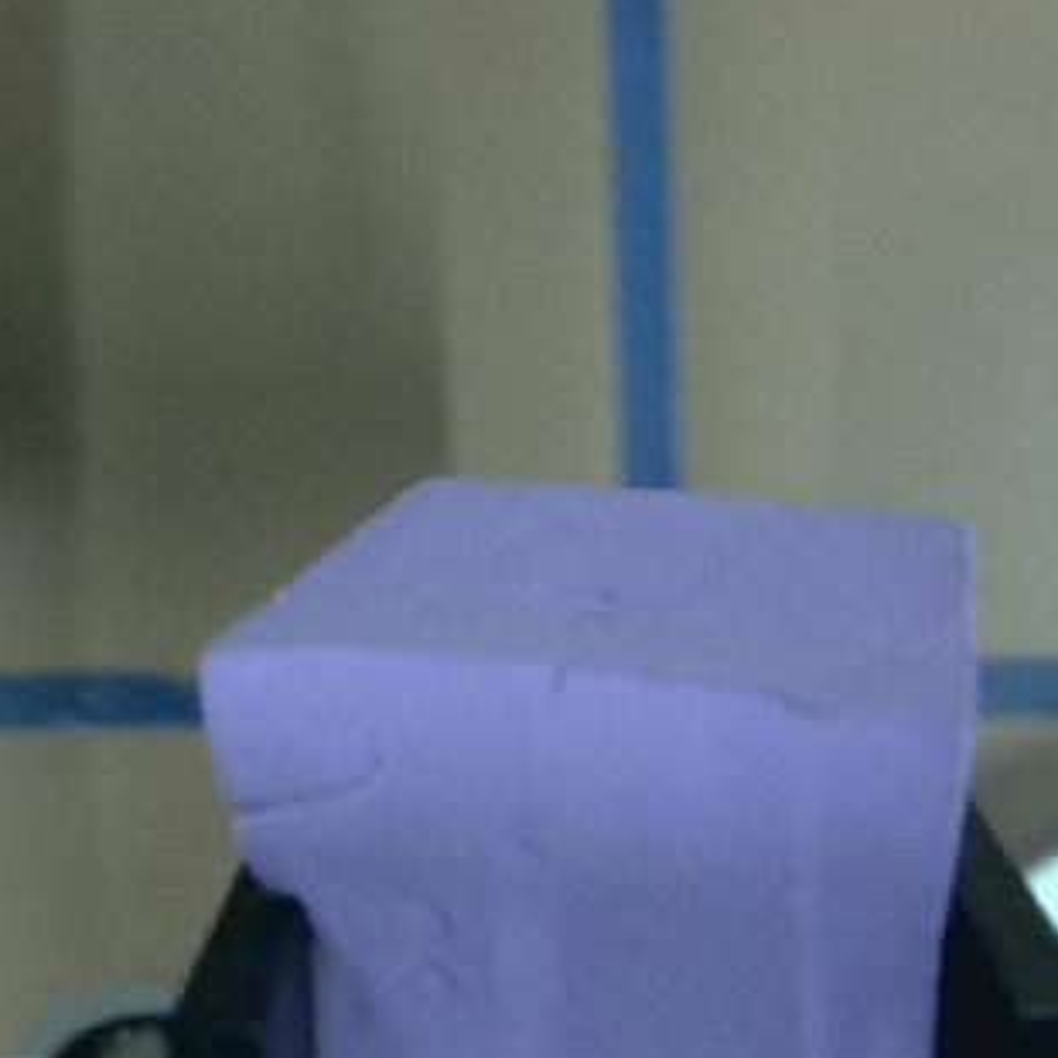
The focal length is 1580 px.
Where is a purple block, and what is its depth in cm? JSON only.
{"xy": [602, 769], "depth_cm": 13.3}
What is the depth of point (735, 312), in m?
0.25
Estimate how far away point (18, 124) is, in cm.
25.8
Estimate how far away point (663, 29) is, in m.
0.25
